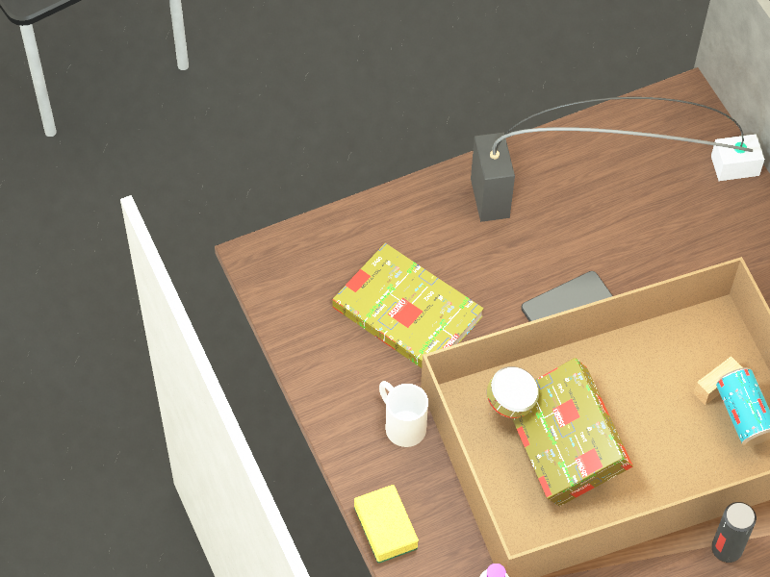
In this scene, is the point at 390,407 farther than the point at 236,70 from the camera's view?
No

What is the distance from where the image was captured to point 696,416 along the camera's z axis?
3355 millimetres

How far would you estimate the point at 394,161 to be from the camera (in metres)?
4.732

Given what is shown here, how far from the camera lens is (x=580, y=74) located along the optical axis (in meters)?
4.878

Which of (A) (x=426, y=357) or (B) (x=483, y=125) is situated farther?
(B) (x=483, y=125)

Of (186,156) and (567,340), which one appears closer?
(567,340)

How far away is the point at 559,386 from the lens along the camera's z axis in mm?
3273

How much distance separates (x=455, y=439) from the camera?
3.215m

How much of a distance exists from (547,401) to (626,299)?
0.242 metres

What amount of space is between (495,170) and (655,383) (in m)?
0.475

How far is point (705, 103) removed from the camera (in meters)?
3.713

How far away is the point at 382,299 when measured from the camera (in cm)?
344.1

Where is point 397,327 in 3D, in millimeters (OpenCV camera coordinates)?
(23, 69, 3412)

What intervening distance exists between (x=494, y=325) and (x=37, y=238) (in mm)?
1557

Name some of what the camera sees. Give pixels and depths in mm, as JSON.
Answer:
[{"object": "can", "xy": [512, 391], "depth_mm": 3244}, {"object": "box", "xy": [571, 435], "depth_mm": 3234}]

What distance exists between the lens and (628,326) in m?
3.448

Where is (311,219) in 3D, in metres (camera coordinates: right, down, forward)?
(-0.136, -0.128, 3.563)

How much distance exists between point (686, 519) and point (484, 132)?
1.765 metres
